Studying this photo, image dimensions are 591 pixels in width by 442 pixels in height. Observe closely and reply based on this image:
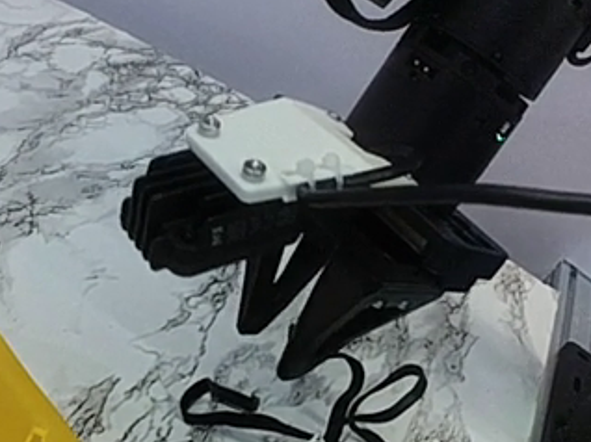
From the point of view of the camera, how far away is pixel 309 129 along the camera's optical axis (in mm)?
208

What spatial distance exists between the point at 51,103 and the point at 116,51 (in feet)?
0.37

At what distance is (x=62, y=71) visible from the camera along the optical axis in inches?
18.51

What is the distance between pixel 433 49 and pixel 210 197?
98 mm

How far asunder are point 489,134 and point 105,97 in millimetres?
329

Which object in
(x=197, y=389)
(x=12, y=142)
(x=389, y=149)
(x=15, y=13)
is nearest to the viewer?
(x=389, y=149)

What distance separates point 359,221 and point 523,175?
1.150ft

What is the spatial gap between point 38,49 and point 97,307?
28.3 centimetres

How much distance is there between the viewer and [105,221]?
1.183 feet

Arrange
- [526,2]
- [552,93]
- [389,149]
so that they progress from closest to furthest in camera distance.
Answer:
[526,2]
[389,149]
[552,93]

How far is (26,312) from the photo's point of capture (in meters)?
0.29

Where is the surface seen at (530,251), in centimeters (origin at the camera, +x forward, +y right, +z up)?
(55.0, 21.6, -2.4)

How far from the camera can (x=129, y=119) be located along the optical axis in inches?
17.68

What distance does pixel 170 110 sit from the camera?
477 millimetres

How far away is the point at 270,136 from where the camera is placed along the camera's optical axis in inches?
7.78

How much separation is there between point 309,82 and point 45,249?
1.049 feet

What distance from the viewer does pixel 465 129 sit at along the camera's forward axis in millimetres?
218

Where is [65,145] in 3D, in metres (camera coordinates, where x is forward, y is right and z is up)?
(0.402, -0.153, 0.053)

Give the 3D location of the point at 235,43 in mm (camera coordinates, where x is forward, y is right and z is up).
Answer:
(583, -56, 170)

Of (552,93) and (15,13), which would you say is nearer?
(552,93)

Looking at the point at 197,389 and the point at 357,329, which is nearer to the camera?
the point at 357,329

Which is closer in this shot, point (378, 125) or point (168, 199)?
point (168, 199)

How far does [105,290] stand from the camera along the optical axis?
1.057 feet
